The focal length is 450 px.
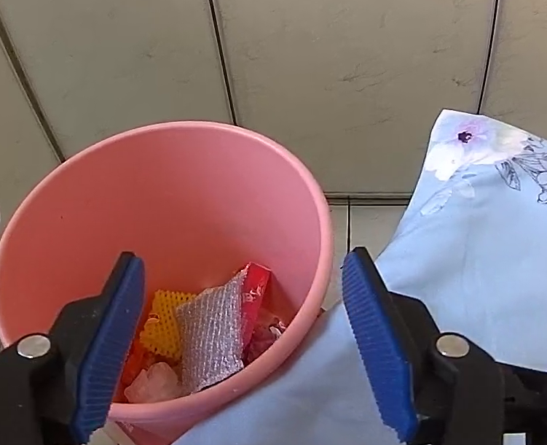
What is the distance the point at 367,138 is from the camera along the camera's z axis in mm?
715

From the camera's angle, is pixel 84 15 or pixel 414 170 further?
pixel 414 170

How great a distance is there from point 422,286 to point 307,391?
0.277 ft

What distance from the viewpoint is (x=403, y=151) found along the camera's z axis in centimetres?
73.1

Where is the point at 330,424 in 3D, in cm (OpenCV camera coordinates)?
(2.8, 9.7, 19.9)

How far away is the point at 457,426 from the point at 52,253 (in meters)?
0.32

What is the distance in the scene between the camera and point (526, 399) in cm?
7.2

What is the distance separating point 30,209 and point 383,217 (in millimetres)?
657

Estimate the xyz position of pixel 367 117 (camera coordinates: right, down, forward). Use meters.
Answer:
(0.149, -0.161, 0.682)

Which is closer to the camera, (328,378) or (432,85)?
(328,378)

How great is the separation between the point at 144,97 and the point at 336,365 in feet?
1.99

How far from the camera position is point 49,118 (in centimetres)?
75.7

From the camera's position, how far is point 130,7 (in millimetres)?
566

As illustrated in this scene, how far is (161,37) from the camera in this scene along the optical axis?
1.980 feet

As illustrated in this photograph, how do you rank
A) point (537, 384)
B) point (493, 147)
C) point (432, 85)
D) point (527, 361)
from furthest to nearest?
point (432, 85)
point (493, 147)
point (527, 361)
point (537, 384)

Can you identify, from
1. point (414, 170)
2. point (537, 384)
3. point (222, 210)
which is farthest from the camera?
point (414, 170)

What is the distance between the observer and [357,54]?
59.6 cm

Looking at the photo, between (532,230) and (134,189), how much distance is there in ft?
0.98

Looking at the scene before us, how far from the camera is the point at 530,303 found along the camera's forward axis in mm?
222

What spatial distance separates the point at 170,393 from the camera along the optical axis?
34.6 centimetres

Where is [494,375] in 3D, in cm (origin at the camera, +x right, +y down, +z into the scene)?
(4.2, 3.0, 7.4)

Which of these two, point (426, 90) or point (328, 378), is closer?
point (328, 378)

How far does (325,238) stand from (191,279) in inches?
9.11
